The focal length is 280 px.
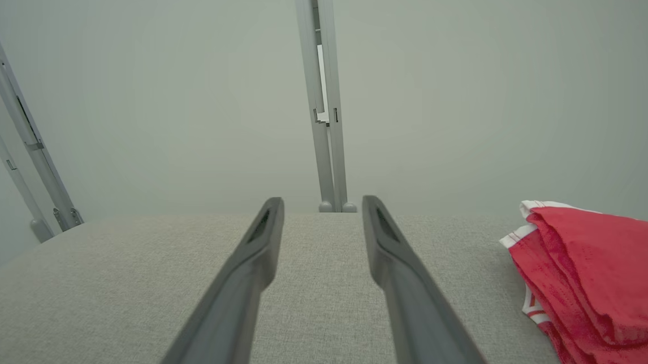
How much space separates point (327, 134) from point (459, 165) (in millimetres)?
328

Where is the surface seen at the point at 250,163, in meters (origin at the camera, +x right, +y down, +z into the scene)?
(-0.212, -0.052, 0.799)

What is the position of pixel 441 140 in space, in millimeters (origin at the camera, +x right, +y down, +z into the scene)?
(275, -98, 662)

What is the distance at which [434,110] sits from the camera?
0.64m

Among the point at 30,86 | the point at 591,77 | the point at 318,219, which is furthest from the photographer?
the point at 30,86

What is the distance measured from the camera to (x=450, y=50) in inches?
23.08

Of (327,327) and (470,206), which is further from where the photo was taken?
(470,206)

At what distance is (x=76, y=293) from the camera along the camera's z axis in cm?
34.3

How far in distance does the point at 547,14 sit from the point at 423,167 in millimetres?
376

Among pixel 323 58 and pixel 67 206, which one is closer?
pixel 323 58

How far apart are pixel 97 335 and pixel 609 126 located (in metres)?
0.92

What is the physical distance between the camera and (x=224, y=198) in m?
0.87

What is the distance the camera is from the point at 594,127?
582 millimetres

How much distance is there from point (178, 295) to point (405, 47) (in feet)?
2.01

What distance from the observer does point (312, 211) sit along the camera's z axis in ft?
2.71

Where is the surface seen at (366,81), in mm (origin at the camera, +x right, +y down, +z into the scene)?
(98, -232, 647)

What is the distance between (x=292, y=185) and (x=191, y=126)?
33.8 cm

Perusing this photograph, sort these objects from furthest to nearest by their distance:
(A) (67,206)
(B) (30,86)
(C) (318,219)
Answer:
(A) (67,206)
(B) (30,86)
(C) (318,219)

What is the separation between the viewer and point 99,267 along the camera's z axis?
391 millimetres

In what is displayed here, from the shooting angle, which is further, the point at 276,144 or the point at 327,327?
the point at 276,144

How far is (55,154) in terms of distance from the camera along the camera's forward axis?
0.94m

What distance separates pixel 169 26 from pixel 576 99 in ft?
3.07

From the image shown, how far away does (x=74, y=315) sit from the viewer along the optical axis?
0.31 m
